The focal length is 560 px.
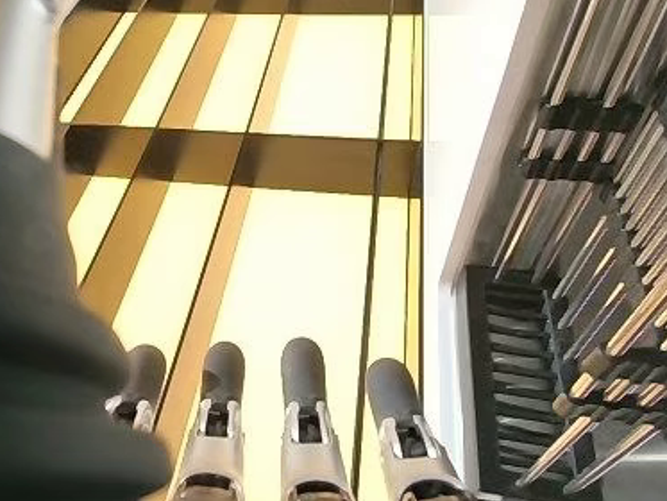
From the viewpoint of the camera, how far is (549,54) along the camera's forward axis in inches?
15.46

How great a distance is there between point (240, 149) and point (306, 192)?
5.06 inches

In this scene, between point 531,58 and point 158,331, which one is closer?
point 531,58

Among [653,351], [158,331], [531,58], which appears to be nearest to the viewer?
[653,351]

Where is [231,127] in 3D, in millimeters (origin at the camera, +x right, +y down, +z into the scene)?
(-166, -201, 893)

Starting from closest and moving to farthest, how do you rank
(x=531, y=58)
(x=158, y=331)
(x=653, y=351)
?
(x=653, y=351) < (x=531, y=58) < (x=158, y=331)

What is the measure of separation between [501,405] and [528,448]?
37mm

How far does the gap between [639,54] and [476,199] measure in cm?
15.6

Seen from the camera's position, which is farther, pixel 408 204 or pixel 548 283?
pixel 408 204

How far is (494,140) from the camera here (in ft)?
1.484

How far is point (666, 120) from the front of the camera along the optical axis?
0.376 meters

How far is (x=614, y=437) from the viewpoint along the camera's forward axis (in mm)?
374

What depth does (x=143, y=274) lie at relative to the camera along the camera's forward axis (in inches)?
30.44

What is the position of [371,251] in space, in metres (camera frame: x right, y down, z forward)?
(0.051, 0.001, 0.795)

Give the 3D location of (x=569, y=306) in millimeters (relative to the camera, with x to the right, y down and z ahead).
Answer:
(191, 47, 504)

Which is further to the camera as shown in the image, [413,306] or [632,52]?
[413,306]

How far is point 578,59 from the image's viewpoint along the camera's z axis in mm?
388

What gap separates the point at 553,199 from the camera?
1.552 ft

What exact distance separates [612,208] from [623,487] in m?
0.206

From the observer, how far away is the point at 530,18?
382 millimetres

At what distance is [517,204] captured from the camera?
488 millimetres

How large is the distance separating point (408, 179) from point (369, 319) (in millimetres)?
245

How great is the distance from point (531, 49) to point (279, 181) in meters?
0.555
